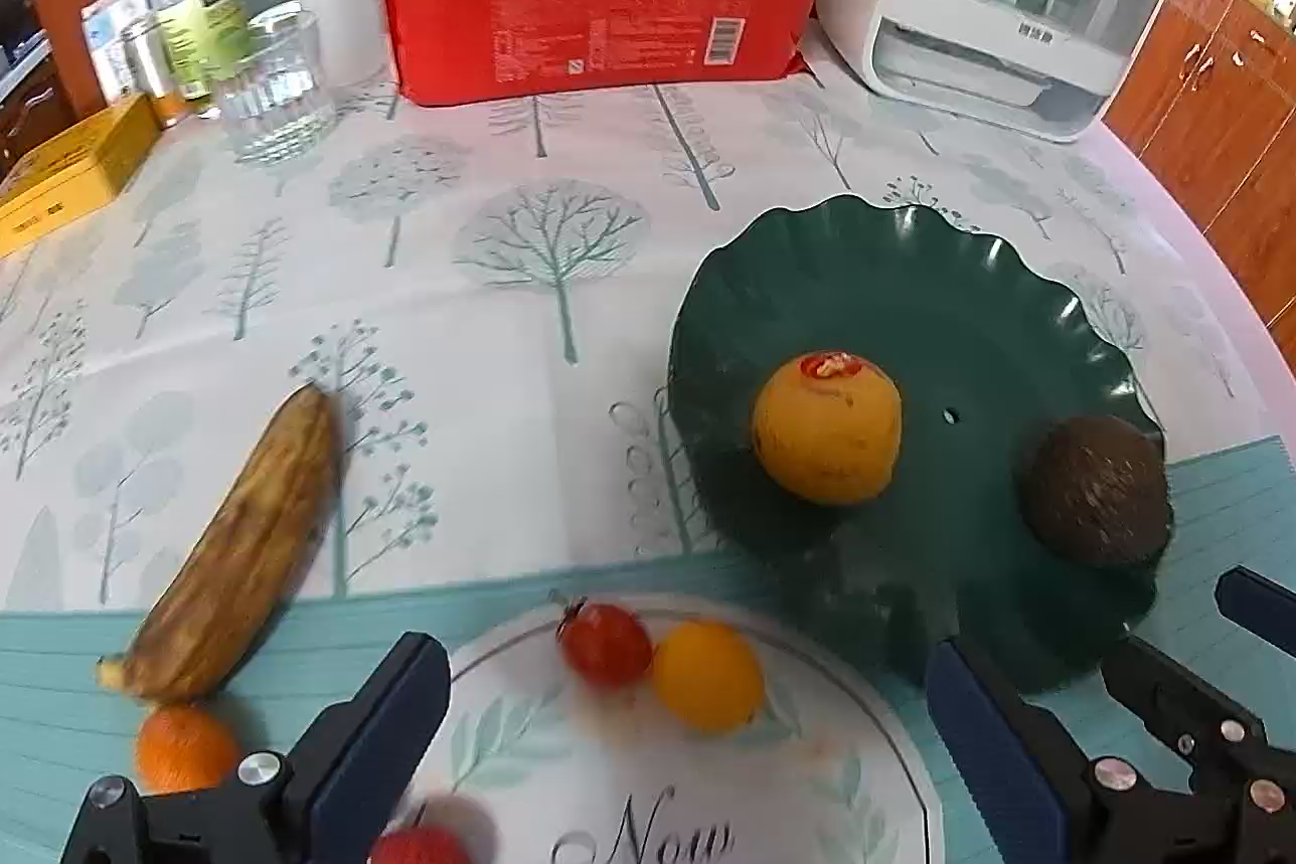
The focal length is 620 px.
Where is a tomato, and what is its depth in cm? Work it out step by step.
Location: (603, 641)
Edges: (560, 622), (648, 667)
Size in the image = √((648 − 560)² + (667 − 622)²) = 99 px
True size ≈ 3.0 cm
Distance from the camera = focal length × true size ÷ size in the image = 620 × 3.0 ÷ 99 = 18.8 cm
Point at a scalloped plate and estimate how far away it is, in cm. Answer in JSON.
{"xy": [988, 350], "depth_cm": 27.3}
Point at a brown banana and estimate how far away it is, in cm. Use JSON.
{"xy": [200, 627], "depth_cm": 15.4}
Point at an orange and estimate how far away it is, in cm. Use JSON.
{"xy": [183, 745], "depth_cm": 13.4}
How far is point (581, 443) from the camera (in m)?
0.235
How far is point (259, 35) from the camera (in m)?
0.307
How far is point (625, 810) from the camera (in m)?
0.176
